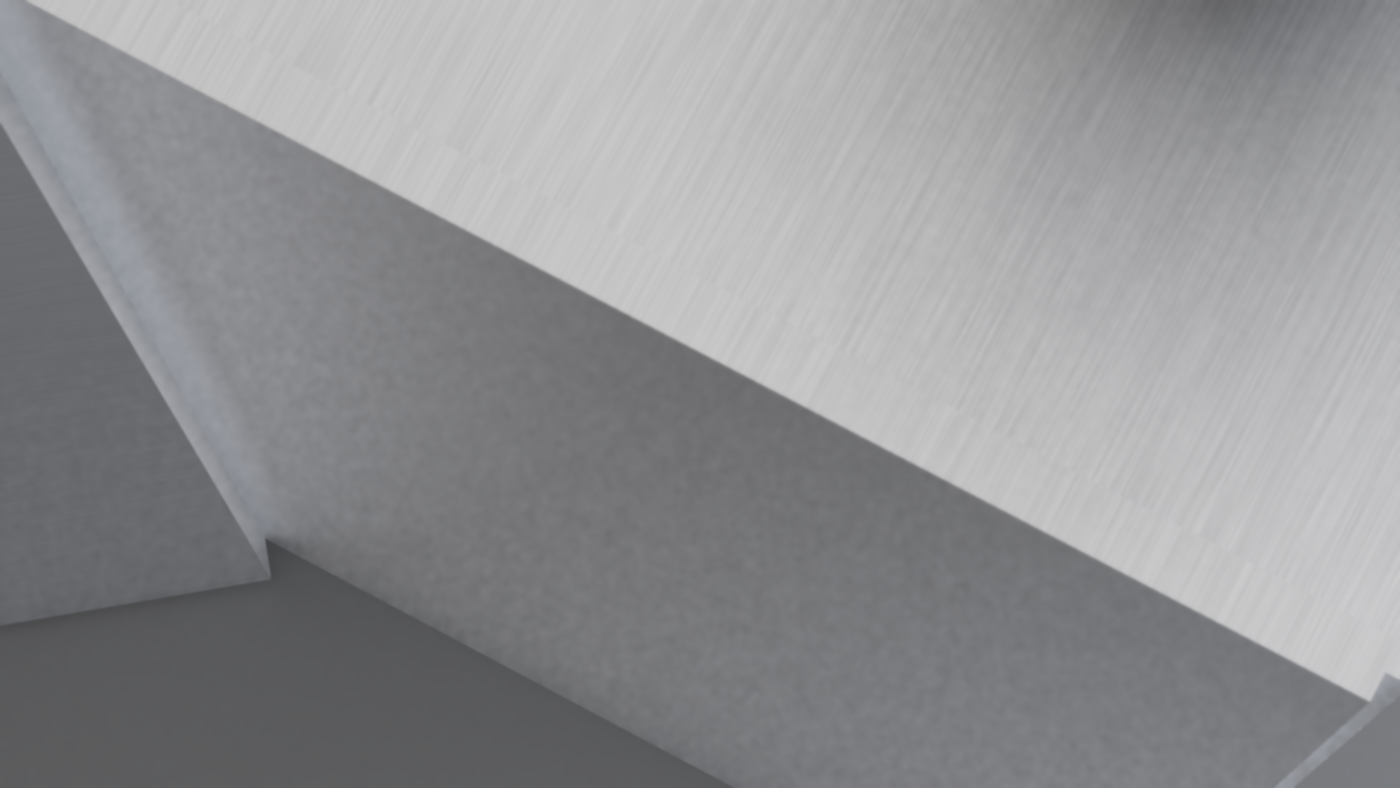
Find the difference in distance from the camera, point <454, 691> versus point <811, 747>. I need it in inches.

5 in farther.

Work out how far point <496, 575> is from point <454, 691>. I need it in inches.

Around 5 in.

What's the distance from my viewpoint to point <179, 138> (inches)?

Estimated at 23 in.

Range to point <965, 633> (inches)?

Roughly 25 in from the viewpoint.

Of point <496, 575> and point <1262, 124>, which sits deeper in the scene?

point <496, 575>

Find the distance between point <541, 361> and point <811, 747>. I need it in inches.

Estimated: 10 in.

